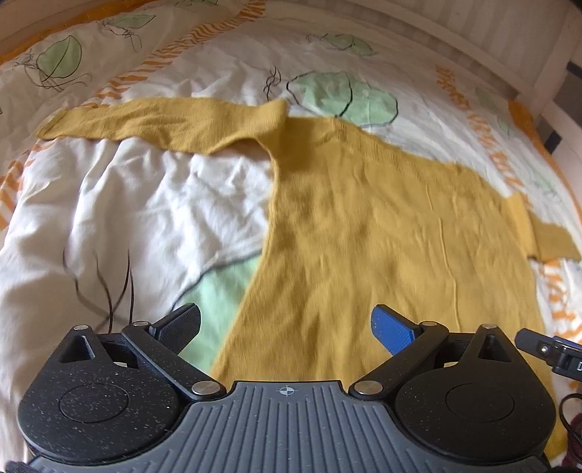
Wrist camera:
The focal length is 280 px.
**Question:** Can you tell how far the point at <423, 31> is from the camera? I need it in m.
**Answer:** Around 0.862 meters

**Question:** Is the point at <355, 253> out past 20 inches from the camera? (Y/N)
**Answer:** N

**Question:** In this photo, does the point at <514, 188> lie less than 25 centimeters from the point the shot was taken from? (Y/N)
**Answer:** N

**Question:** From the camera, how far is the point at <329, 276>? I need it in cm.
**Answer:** Around 23.1 centimeters

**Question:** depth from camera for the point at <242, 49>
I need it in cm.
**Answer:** Around 55.7 centimeters

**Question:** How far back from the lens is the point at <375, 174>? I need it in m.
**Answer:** Around 0.339 meters

